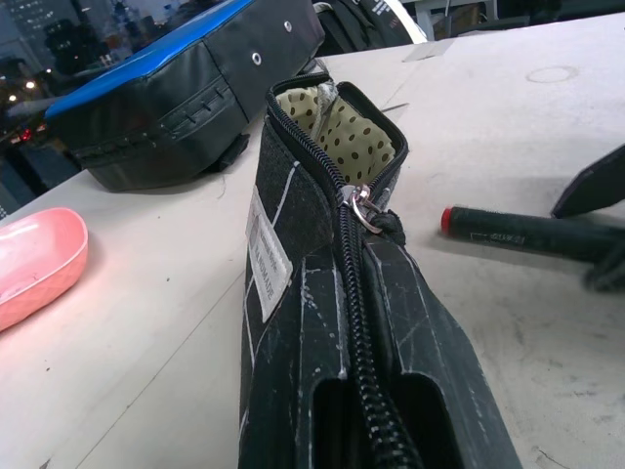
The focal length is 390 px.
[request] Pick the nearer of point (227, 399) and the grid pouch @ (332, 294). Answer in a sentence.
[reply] Of point (227, 399) and the grid pouch @ (332, 294), nearest the camera position is the grid pouch @ (332, 294).
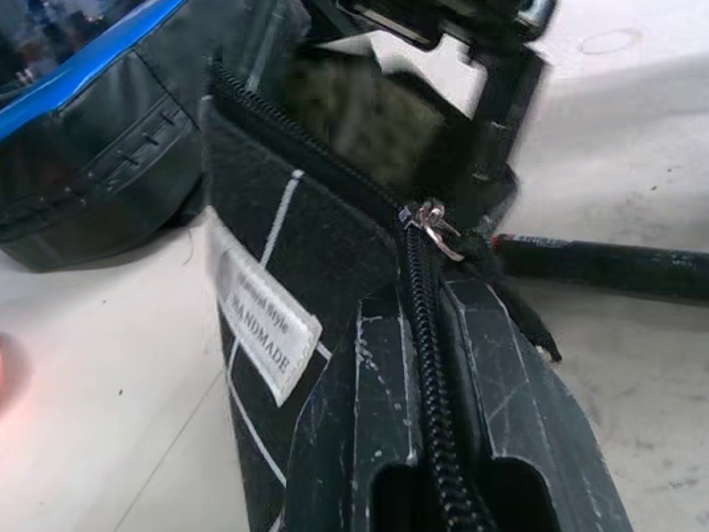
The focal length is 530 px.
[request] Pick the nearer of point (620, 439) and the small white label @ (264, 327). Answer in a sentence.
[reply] Of point (620, 439) and the small white label @ (264, 327), nearest the camera position is the small white label @ (264, 327).
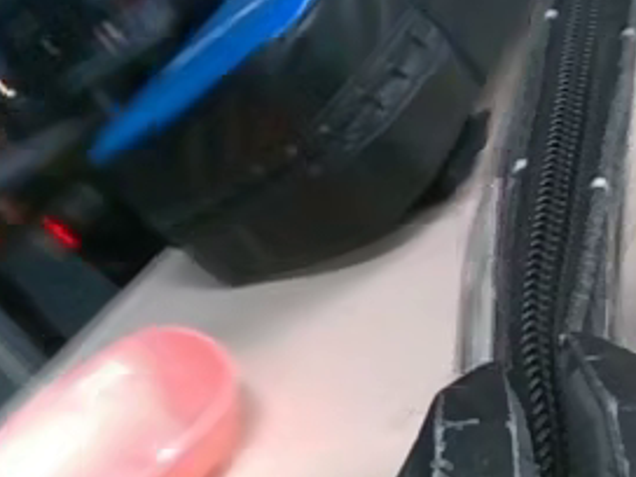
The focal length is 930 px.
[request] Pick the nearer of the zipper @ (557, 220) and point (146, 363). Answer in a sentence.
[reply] Of the zipper @ (557, 220) and point (146, 363), nearest the camera position is the zipper @ (557, 220).
